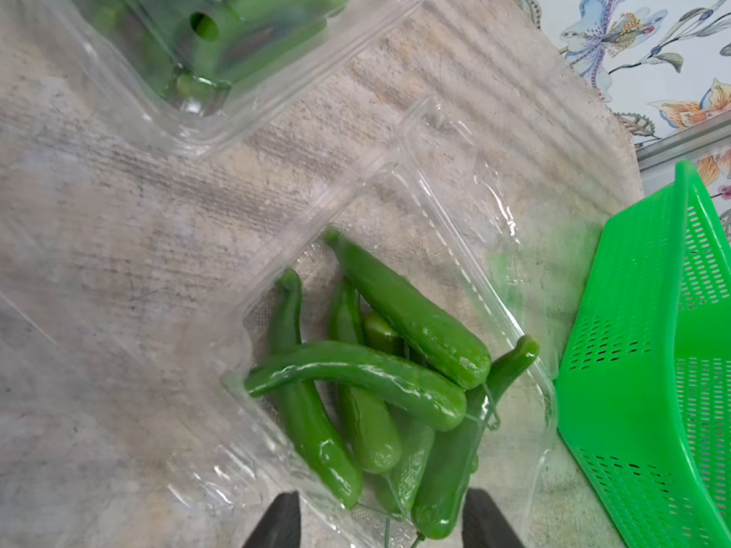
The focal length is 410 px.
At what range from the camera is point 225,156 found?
196 mm

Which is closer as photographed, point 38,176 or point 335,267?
point 38,176

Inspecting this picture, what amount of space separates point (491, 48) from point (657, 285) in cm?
25.7

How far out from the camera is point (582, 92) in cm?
56.1

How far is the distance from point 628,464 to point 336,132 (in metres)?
0.283

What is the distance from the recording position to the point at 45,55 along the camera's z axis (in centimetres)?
15.9

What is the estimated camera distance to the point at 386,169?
26.5 cm

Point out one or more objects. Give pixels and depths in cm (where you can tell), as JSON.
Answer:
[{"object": "bright green perforated basket", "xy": [661, 400], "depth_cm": 23.7}, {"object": "open clear container", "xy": [514, 243]}]

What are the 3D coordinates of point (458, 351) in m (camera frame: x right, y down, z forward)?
(0.038, 0.029, 0.165)

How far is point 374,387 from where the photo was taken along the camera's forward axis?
156mm

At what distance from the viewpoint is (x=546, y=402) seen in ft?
1.059

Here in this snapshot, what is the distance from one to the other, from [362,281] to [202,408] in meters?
0.080

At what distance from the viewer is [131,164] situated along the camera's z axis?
16.9 centimetres

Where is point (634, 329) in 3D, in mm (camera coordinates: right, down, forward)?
(198, 38, 293)

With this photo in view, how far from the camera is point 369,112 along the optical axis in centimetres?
26.8

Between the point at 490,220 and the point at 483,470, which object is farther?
the point at 490,220

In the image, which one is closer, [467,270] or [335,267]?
[335,267]

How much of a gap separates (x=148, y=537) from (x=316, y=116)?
199mm
